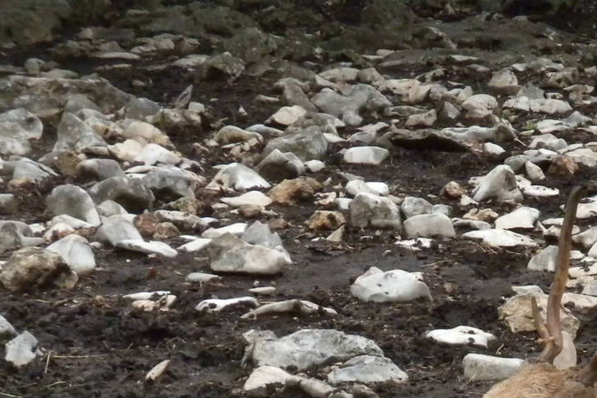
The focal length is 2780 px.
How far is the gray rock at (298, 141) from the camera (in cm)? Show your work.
Opposite edges: (265, 151), (330, 143)
Real size ≈ 25.2 cm
Size in the image = √((330 − 265)² + (151 − 143)²) = 65 px
Distance = focal length × real size / size in the image = 2780 × 25.2 / 65 = 1077.8 cm
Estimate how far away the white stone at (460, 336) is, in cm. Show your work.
Opposite edges: (426, 333), (495, 339)
Real size ≈ 19.4 cm
Size in the image = √((495 − 426)² + (339 − 333)²) = 69 px
Distance = focal length × real size / size in the image = 2780 × 19.4 / 69 = 781.6 cm
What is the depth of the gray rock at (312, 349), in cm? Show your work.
Opposite edges: (244, 353), (382, 350)
Real size ≈ 33.8 cm
Size in the image = √((382 − 244)² + (353 − 350)²) = 138 px
Distance = focal length × real size / size in the image = 2780 × 33.8 / 138 = 680.9 cm
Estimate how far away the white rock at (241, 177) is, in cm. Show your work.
Opposite edges: (211, 182), (262, 177)
Real size ≈ 18.4 cm
Size in the image = √((262 − 211)² + (182 − 177)²) = 51 px
Distance = focal length × real size / size in the image = 2780 × 18.4 / 51 = 1003.0 cm
